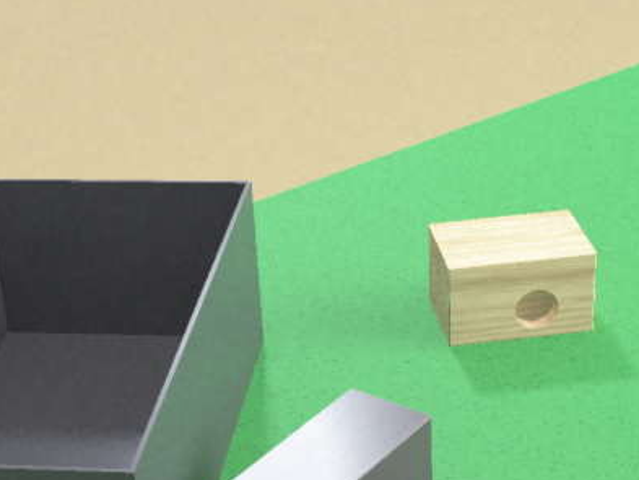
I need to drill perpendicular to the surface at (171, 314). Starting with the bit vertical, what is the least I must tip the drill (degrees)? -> ~90°.
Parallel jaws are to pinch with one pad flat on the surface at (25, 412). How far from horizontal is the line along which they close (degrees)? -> ~90°.
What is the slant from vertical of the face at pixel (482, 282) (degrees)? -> ~0°.
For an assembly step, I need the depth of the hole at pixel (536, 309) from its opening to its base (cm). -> ~0.8 cm.
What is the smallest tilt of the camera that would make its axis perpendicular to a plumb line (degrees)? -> ~26°.
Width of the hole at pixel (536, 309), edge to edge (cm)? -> ~2.2 cm.
